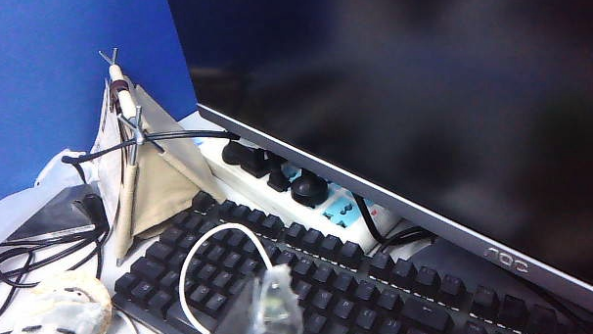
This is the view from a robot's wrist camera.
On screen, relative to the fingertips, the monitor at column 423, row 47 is higher.
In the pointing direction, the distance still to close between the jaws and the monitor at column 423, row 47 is 142mm.
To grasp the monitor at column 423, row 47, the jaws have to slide right.
